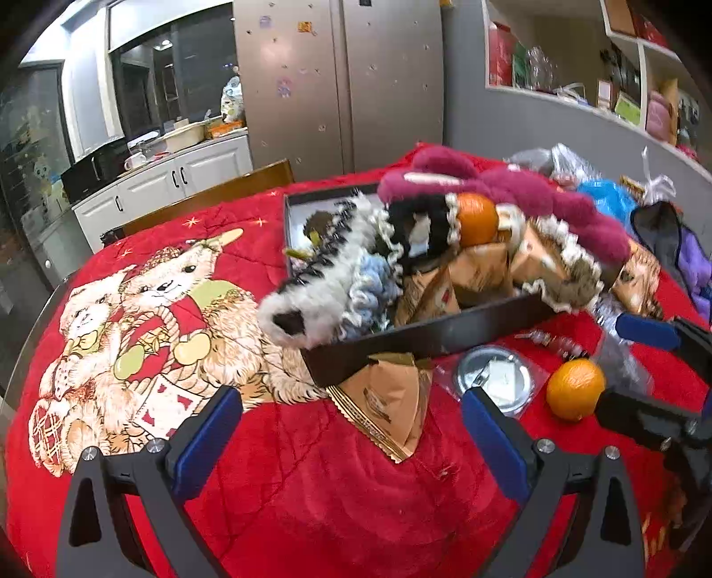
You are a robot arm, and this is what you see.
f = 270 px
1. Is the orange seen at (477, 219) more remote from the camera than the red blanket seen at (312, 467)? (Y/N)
Y.
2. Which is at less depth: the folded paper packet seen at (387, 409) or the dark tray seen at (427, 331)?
Pretty sure it's the folded paper packet.
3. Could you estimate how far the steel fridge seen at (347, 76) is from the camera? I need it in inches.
That's 32.7 inches.
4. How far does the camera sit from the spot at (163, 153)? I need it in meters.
Maybe 1.185 meters.
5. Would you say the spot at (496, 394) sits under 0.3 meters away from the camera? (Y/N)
Y.
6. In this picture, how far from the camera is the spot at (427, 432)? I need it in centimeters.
About 13.0 centimeters.
